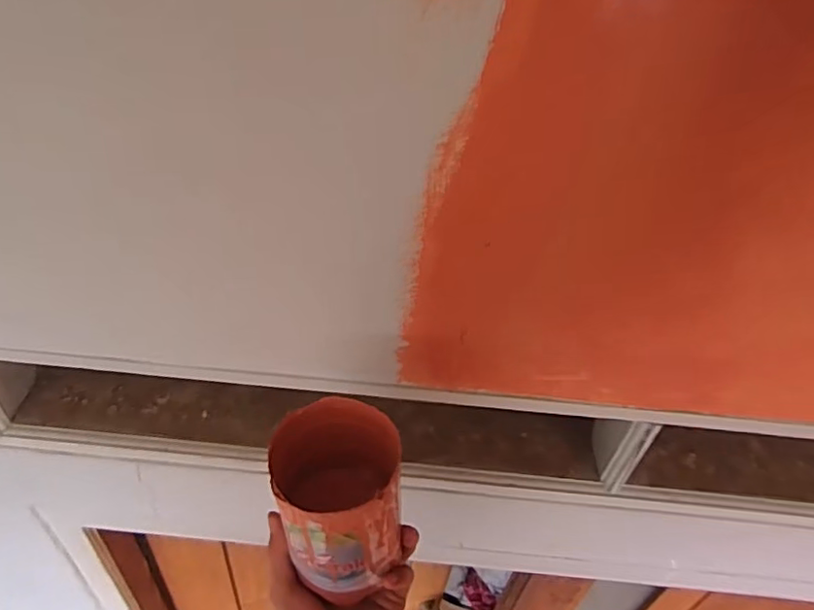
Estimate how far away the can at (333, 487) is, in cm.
40.1
